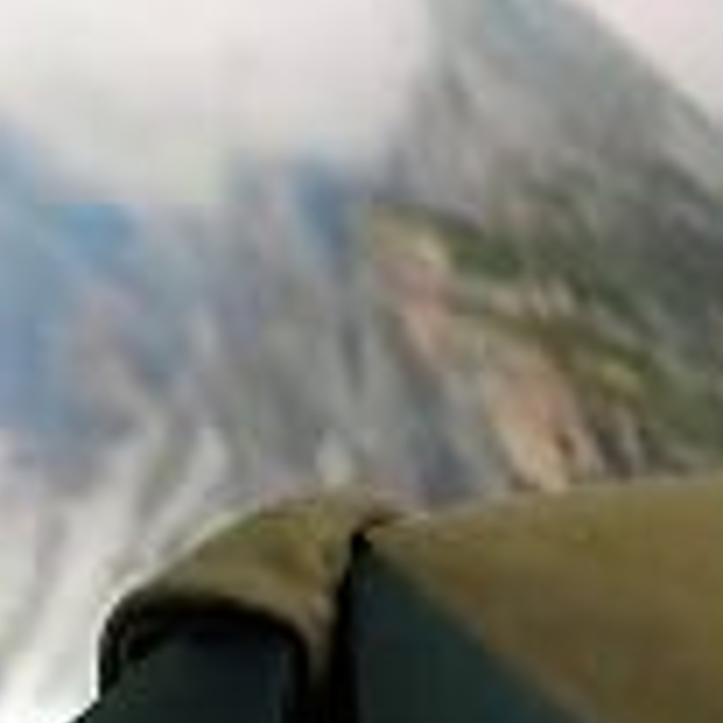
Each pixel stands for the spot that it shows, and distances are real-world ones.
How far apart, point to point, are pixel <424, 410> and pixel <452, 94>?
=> 19.6cm
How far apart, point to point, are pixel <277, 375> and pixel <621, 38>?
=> 32.3cm
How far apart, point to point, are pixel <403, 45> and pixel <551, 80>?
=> 8.2cm
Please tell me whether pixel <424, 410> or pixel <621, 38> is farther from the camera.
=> pixel <621, 38>
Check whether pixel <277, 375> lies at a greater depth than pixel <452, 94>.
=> nope
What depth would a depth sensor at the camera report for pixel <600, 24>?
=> 92.4cm
